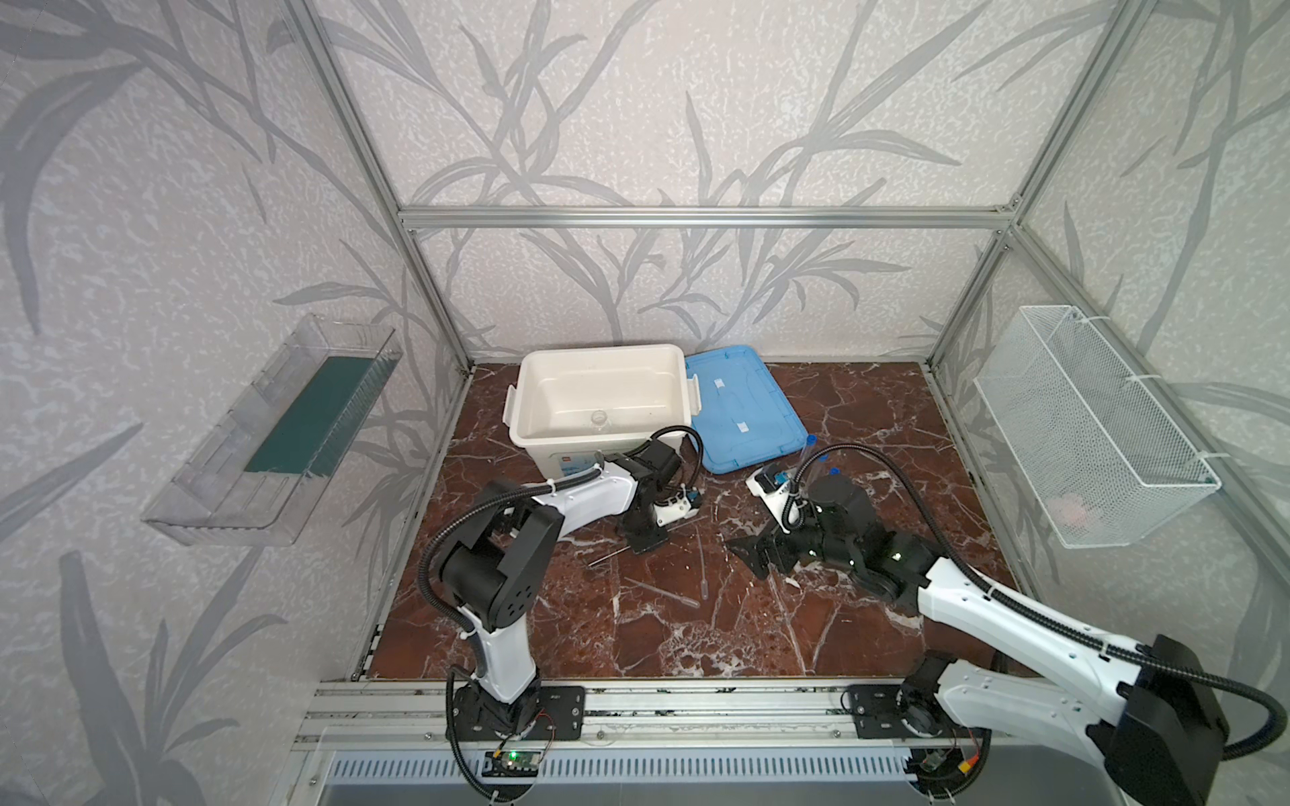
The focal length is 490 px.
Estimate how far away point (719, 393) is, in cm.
116.9
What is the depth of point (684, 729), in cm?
74.1
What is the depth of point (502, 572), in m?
0.488
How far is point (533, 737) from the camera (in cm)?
72.6
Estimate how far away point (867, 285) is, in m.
1.122
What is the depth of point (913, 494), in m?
0.612
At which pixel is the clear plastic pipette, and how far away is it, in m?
(704, 589), 0.874 m
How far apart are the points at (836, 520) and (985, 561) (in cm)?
49.8
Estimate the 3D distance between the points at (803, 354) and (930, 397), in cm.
31.6
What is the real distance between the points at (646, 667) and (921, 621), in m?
0.472
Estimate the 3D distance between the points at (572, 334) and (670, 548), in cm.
58.6
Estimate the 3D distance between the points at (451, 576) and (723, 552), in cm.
53.8
